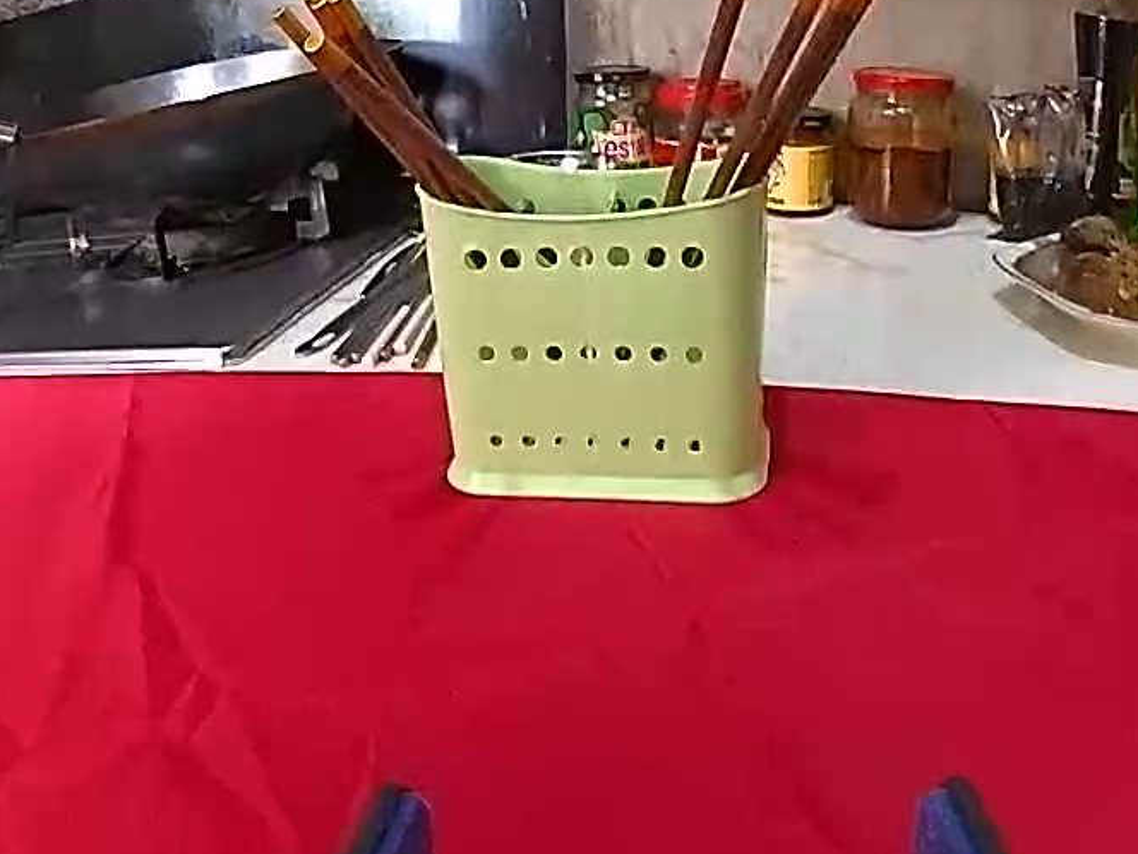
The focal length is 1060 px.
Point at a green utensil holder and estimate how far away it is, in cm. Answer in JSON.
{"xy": [602, 311], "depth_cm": 41.4}
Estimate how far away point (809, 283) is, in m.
0.721
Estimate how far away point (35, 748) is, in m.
0.321
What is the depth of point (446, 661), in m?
0.366
